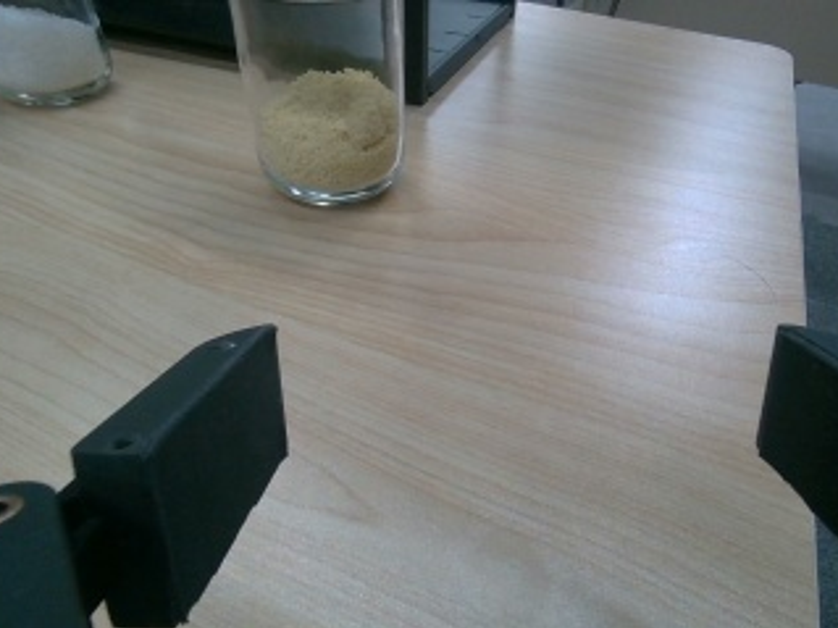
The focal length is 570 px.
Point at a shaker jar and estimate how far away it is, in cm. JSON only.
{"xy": [319, 45], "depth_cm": 19.0}
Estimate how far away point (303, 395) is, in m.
0.162
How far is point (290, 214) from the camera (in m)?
0.230
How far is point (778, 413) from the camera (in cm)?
9.3
